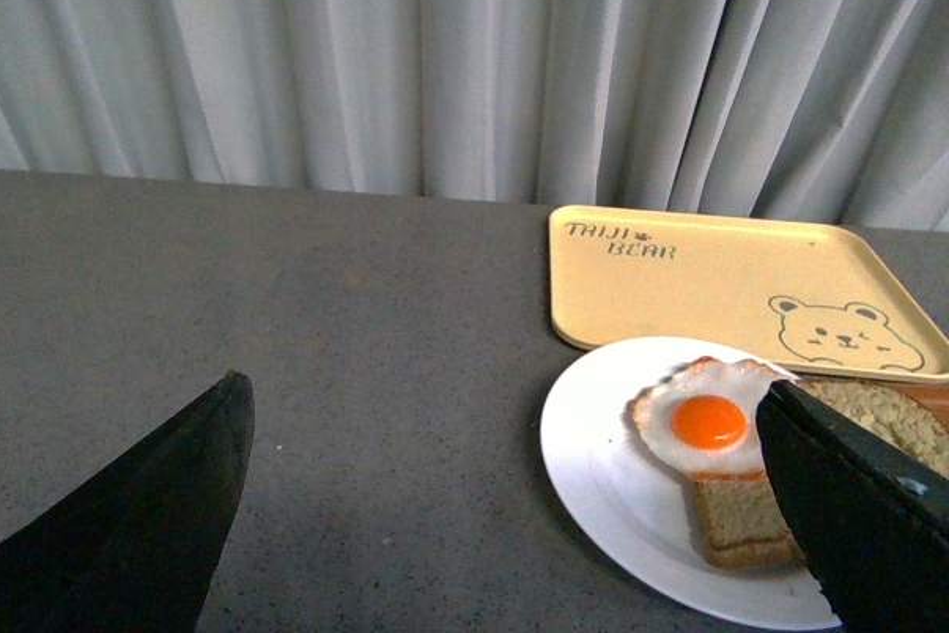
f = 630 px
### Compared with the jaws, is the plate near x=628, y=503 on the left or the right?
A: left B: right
B

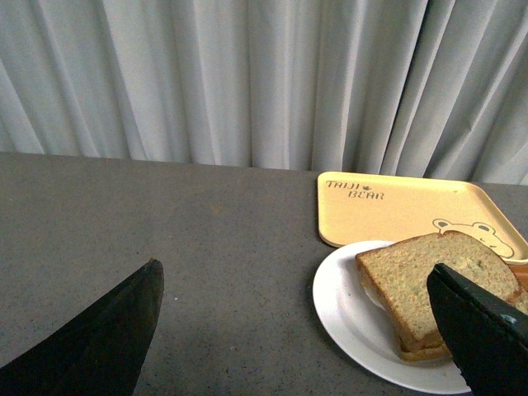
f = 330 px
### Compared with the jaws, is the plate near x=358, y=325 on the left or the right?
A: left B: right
B

